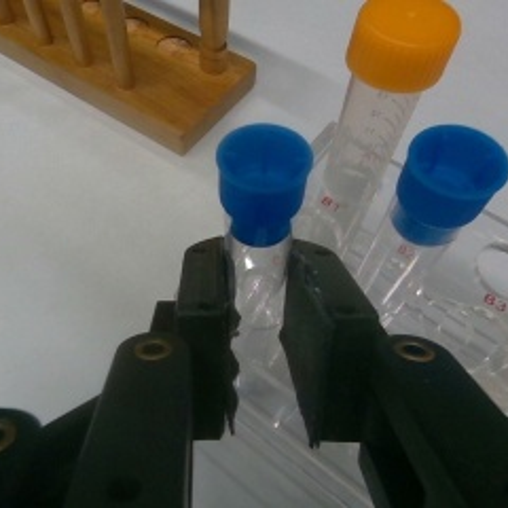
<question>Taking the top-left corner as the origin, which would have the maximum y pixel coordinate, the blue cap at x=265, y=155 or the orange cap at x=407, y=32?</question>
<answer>The blue cap.</answer>
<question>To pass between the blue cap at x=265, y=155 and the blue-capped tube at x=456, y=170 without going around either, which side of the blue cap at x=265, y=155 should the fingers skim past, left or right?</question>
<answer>Right.</answer>
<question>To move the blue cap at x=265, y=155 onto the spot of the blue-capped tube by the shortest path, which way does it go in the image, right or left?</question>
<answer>Right.</answer>
